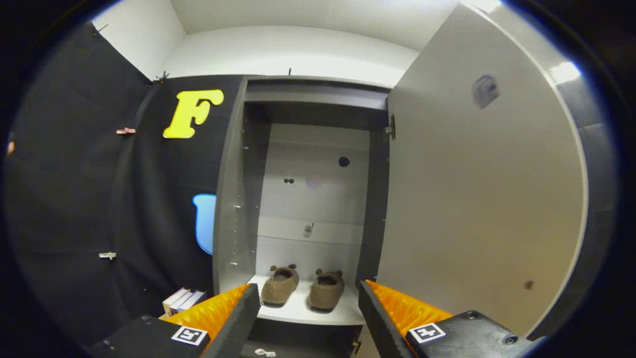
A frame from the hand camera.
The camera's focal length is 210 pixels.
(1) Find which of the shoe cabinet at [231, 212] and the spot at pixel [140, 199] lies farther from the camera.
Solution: spot at pixel [140, 199]
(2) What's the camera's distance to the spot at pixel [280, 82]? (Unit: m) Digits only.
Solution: 0.45
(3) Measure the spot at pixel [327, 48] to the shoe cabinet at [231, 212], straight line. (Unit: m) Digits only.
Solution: 1.21
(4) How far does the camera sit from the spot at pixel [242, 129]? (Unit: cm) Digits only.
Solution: 46
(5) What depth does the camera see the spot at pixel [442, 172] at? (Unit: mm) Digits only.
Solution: 245
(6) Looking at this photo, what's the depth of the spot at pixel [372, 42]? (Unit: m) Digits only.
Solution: 1.13
